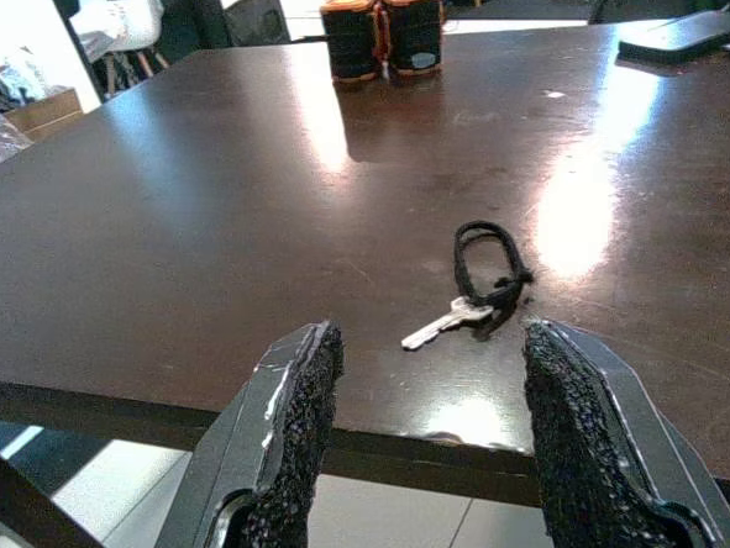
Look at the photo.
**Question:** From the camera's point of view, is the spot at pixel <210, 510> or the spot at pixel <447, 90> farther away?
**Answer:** The spot at pixel <447, 90>.

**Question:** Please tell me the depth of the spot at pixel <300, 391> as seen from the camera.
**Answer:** 86 mm.

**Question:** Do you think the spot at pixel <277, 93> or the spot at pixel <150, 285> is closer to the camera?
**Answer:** The spot at pixel <150, 285>.

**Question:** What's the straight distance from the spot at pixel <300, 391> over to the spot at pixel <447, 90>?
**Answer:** 540 mm.

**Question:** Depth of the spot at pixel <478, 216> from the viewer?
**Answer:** 350 mm.

